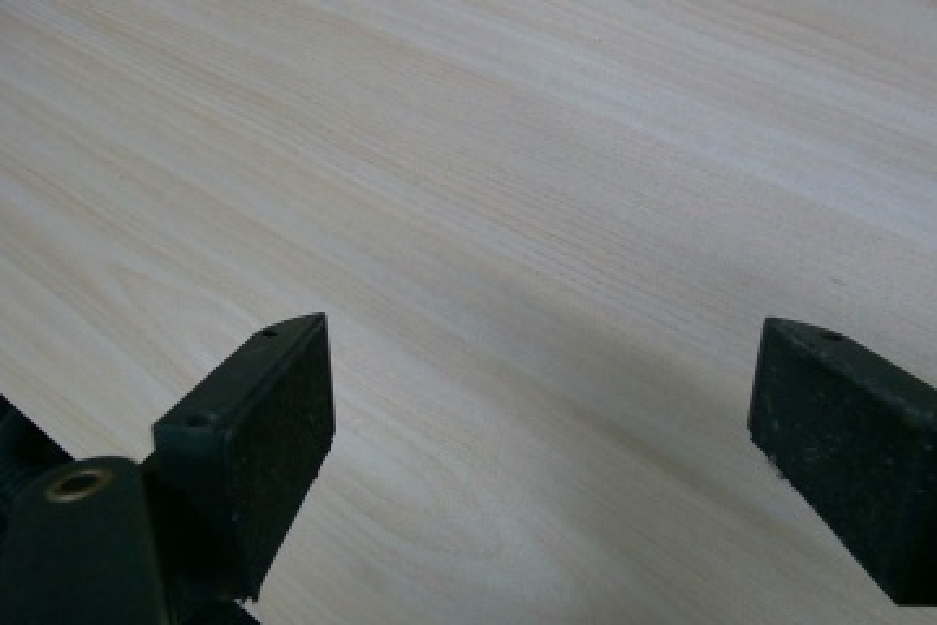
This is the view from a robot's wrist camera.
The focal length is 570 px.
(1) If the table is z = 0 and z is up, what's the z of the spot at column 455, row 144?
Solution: Approximately 0 mm.
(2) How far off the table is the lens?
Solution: Approximately 167 mm.
